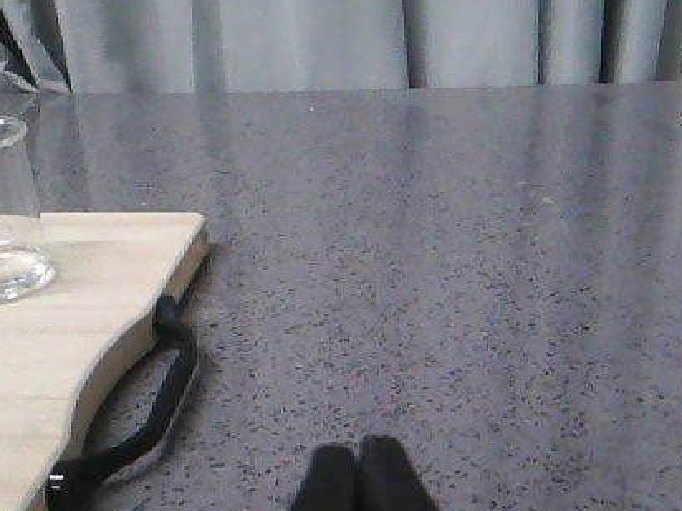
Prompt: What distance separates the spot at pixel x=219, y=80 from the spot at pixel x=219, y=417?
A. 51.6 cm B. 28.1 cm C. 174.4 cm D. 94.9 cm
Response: A

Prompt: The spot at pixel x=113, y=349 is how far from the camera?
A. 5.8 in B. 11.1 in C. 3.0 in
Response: B

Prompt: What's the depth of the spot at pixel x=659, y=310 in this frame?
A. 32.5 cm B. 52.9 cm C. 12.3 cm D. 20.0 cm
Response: A

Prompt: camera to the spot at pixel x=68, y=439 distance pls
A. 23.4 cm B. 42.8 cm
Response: A

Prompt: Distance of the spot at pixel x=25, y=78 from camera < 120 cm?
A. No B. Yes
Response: B

